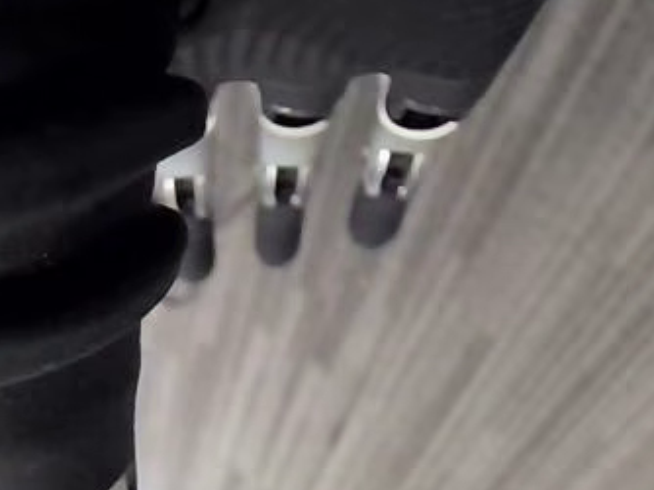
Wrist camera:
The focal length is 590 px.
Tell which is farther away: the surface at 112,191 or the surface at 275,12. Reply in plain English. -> Probably the surface at 275,12.
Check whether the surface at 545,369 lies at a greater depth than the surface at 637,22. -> Yes.
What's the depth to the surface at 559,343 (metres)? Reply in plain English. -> The surface at 559,343 sits about 0.668m away.
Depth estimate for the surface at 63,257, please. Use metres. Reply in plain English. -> The depth is 0.058m.
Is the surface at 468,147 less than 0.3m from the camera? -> No.
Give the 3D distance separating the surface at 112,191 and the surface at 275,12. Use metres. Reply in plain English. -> Best guess: 0.049m.
